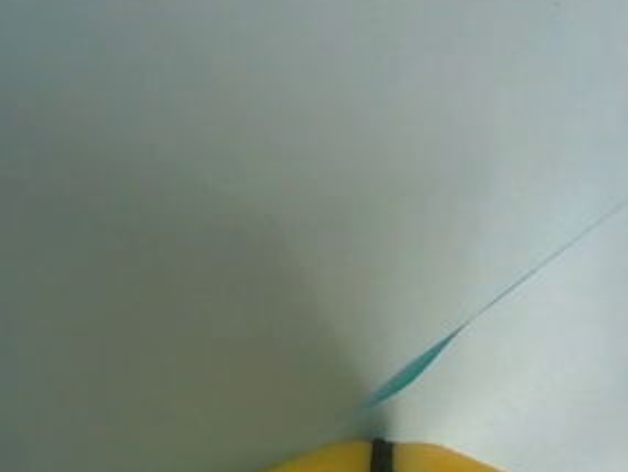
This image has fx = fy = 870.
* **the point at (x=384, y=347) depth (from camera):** 9 cm
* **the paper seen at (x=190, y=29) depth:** 6 cm
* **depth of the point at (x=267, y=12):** 6 cm
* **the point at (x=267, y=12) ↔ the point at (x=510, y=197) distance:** 4 cm
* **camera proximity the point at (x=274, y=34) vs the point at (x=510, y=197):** The point at (x=274, y=34)
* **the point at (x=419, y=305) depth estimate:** 9 cm
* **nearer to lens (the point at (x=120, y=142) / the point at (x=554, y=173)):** The point at (x=120, y=142)
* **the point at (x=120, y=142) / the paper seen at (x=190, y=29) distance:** 1 cm
